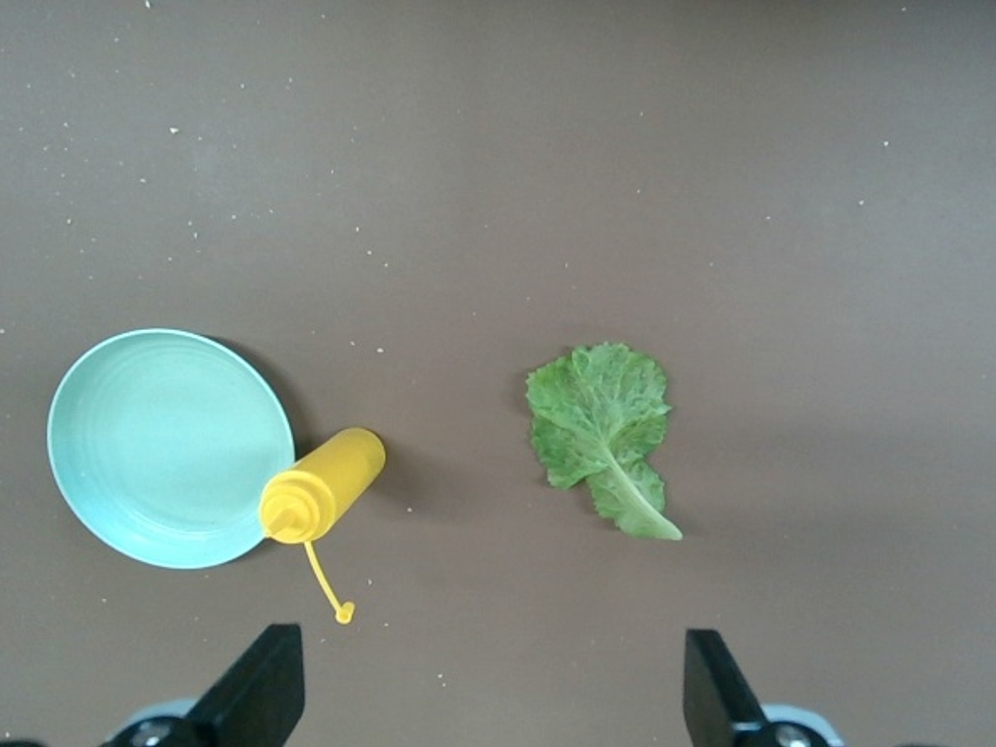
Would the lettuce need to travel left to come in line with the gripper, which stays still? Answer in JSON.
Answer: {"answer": true}
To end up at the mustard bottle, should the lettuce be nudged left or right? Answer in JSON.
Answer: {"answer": "left"}
